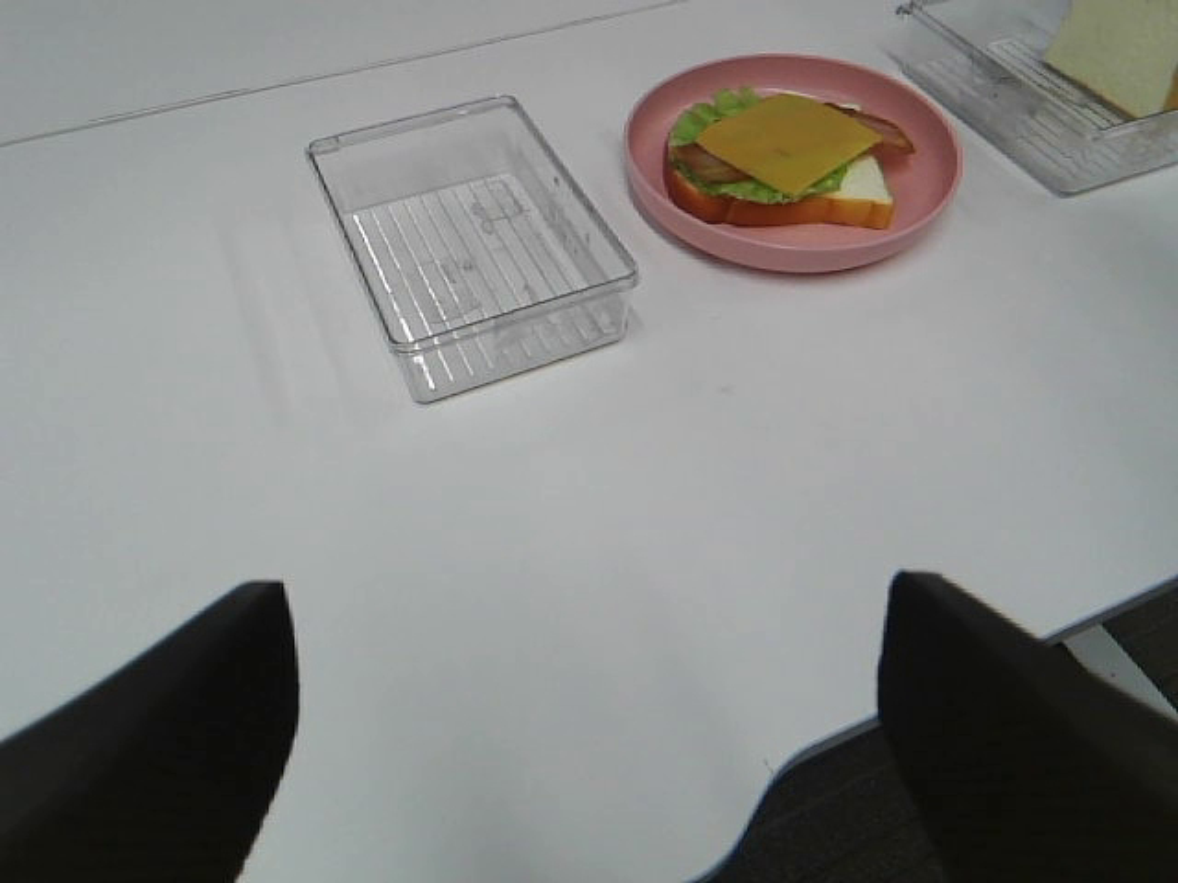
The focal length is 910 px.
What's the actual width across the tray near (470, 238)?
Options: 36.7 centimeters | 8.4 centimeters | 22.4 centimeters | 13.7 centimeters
13.7 centimeters
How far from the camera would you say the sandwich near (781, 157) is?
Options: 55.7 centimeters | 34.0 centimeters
55.7 centimeters
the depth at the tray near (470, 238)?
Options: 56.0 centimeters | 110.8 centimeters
56.0 centimeters
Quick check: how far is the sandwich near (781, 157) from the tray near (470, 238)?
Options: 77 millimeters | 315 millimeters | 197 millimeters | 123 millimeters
197 millimeters
